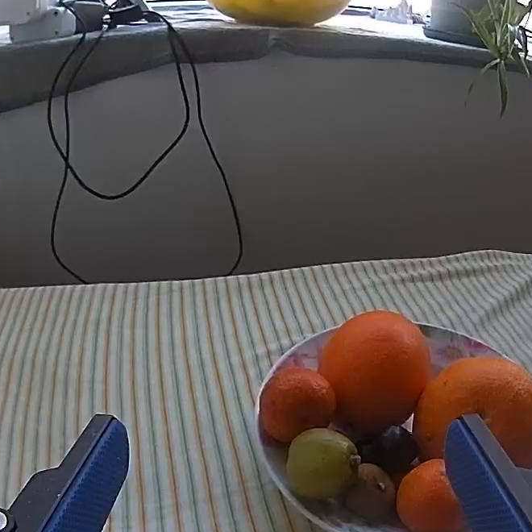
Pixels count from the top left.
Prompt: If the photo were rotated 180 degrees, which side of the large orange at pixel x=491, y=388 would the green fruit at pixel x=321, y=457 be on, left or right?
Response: Right.

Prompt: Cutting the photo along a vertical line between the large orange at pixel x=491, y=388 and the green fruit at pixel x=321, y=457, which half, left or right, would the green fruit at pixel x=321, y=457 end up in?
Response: Left.

